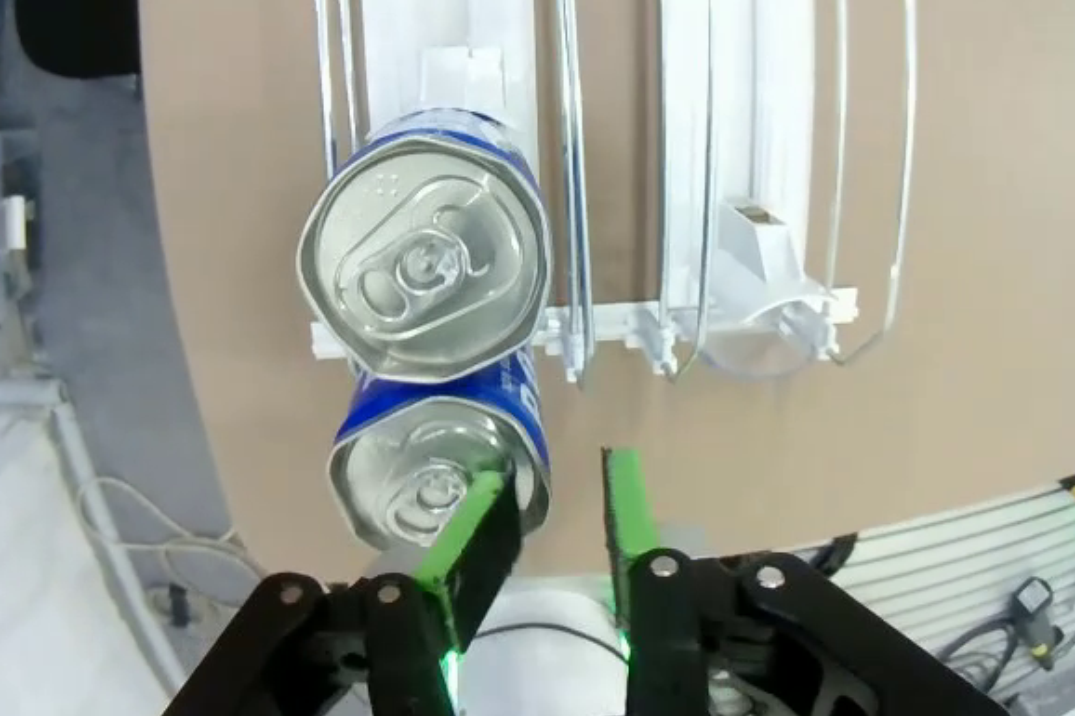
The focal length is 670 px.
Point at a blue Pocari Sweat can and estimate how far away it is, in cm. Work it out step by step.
Location: (424, 246)
Edges: (310, 308), (540, 193)
Span in pixels = √((540 - 310)² + (308 - 193)²) = 257 px
Physical span ≈ 5.2 cm
Depth = focal length · physical span / span in pixels = 670 · 5.2 / 257 = 13.6 cm
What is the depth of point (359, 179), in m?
0.126
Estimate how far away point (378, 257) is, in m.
0.130
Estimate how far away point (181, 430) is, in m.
1.294
